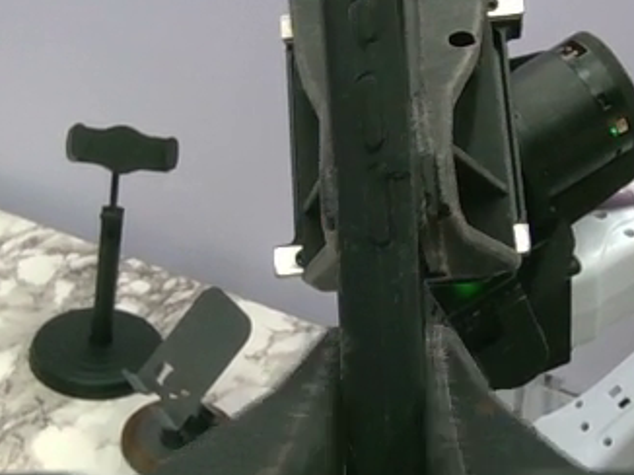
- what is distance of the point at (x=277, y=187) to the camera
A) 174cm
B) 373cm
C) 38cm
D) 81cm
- D
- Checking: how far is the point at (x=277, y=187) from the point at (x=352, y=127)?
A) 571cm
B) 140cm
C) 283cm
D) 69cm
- D
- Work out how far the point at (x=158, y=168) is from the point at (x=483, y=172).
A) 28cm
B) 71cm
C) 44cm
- C
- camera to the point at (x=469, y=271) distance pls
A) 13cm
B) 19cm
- B
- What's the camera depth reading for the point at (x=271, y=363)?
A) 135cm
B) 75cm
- B
